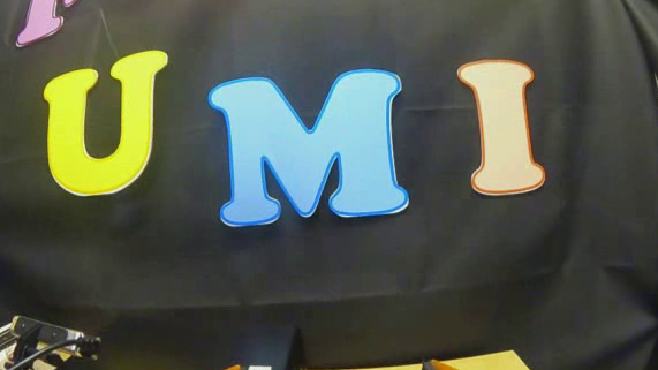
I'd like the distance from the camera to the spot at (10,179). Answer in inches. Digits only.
23.7

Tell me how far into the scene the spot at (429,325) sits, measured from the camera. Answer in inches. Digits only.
24.3

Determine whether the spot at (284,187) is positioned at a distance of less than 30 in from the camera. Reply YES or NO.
YES

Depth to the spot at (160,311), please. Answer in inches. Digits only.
24.2

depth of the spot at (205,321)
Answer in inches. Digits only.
24.3

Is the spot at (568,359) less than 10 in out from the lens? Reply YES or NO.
NO

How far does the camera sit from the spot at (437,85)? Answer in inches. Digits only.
23.9

